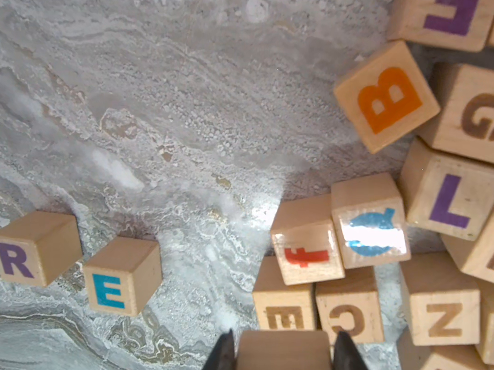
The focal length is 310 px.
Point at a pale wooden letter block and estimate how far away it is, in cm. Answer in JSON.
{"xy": [37, 244], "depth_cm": 16.9}
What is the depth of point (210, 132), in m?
0.163
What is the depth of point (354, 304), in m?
0.149
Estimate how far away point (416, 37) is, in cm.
10.9
